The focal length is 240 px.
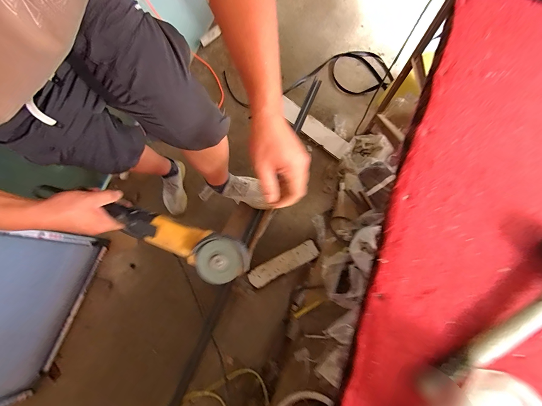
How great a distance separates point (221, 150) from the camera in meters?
0.660

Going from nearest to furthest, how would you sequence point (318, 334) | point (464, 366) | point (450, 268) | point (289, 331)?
point (464, 366), point (450, 268), point (318, 334), point (289, 331)

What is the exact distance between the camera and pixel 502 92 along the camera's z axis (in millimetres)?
416

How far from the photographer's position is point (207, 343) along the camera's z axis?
42.97 inches

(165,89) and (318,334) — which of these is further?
(318,334)

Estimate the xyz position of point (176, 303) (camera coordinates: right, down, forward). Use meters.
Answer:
(-0.453, 0.484, 1.169)

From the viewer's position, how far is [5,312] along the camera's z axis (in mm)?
1089

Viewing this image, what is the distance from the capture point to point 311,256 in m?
1.145

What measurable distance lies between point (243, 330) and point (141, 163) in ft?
2.783

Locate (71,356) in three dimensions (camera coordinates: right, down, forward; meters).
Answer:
(-0.932, 0.717, 1.134)

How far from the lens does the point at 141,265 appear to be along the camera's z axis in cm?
120.8

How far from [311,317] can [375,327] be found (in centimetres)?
59.9

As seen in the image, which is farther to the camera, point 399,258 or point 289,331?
point 289,331

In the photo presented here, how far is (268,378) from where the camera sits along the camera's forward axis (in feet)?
3.412

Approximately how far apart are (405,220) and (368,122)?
107.2cm

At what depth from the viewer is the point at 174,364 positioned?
42.59 inches

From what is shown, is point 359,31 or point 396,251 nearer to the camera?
point 396,251

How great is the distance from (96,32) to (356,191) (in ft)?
2.981

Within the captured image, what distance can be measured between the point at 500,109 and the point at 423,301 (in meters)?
0.344

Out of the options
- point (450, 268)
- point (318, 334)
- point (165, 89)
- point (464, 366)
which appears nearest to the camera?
point (464, 366)

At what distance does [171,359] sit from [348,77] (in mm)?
1740

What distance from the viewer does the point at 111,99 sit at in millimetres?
474

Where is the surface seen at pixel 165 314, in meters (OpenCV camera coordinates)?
(-0.507, 0.534, 1.165)
